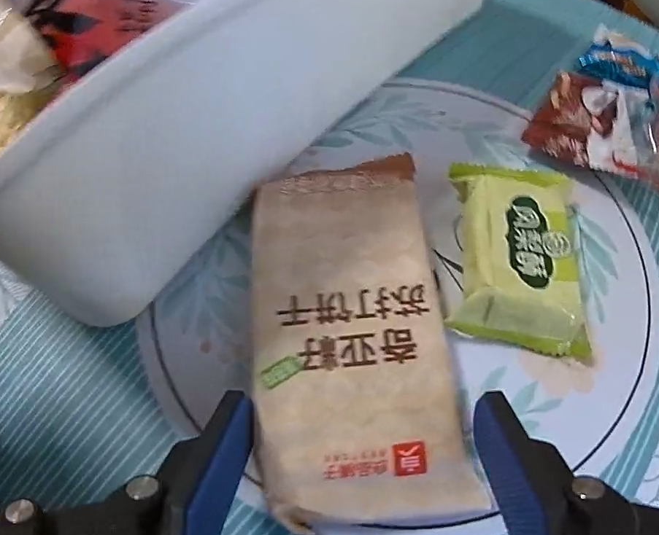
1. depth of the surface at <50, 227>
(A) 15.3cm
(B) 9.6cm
B
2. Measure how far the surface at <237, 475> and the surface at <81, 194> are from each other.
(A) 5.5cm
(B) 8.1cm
B
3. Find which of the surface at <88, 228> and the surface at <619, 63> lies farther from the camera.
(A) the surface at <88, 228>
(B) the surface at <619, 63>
B
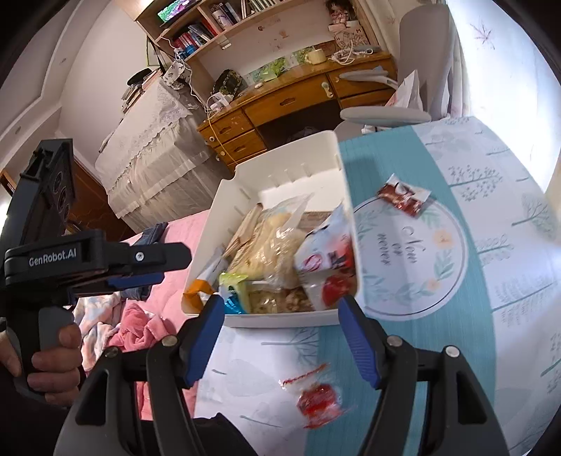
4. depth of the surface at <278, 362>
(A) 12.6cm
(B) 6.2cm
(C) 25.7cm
C
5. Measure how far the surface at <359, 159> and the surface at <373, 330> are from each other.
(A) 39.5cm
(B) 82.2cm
A
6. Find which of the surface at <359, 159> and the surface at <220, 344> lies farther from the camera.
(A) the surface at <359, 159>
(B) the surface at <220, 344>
A
